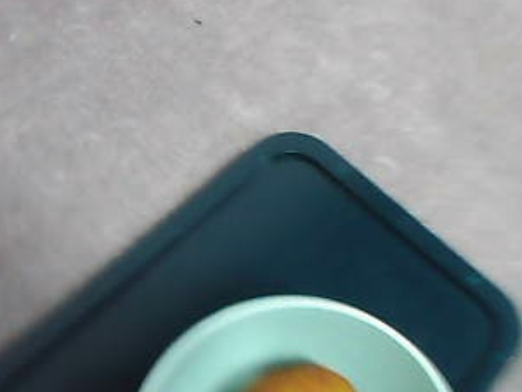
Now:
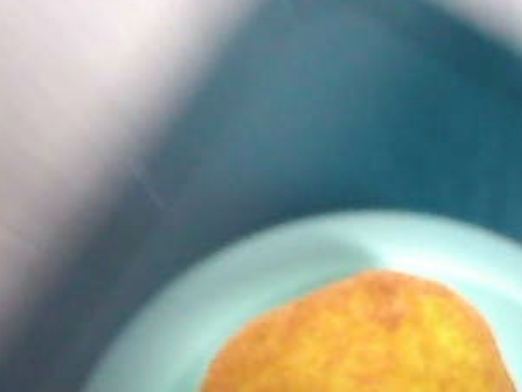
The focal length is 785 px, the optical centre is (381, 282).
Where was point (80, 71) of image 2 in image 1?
[131, 171]
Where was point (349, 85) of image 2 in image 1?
[303, 212]
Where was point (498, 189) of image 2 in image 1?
[386, 290]
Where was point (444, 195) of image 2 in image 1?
[352, 288]
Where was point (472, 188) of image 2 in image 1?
[370, 287]
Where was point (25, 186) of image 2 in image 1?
[82, 235]
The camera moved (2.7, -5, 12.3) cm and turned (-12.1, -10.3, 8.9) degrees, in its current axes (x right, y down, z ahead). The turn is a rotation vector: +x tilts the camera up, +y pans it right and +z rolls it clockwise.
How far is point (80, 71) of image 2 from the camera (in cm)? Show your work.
Same point in image 1: (131, 171)
Lens distortion: small
Corrected for the turn = (131, 171) rotated by (12.1, 10.3, -8.9) degrees = (244, 33)
Disparity in x = 244 - 80 = 164 px
Pixels from centre = 244 - 381 = -137 px
Depth = (focal length * move right - pixels from centre * move ahead) / disparity = (785 * 2.7 - (-137) * 12.3) / 164 = (2119.5 - (-1685.1)) / 164 = 3804.6 / 164 = 23.2 cm
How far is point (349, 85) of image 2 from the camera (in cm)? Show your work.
Same point in image 1: (303, 212)
Lens distortion: small
Corrected for the turn = (303, 212) rotated by (12.1, 10.3, -8.9) degrees = (421, 42)
Disparity in x = 421 - 349 = 72 px
Pixels from centre = 421 - 381 = 40 px
Depth = (focal length * move right - pixels from centre * move ahead) / disparity = (785 * 2.7 - 40 * 12.3) / 72 = (2119.5 - 492) / 72 = 1627.5 / 72 = 22.6 cm
